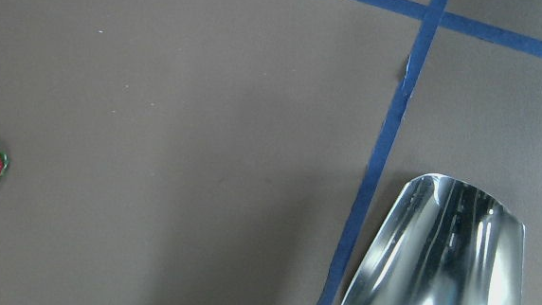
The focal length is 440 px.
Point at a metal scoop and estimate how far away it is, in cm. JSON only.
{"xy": [436, 287], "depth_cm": 25.8}
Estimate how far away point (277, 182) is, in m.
0.294
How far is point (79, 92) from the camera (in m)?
0.319
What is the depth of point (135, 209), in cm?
31.0
